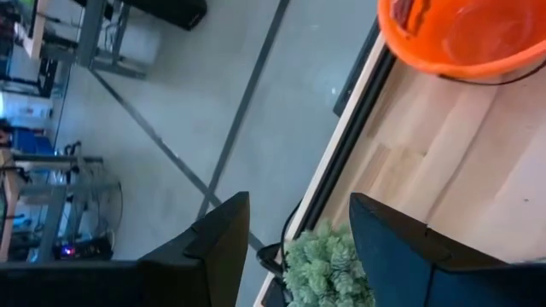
If you ran np.flipud on the photo, which side would the orange basket near (x=461, y=38) appear on, right or left? right
The orange basket near (x=461, y=38) would end up on which side, right or left, if the picture were turned through 180°? left
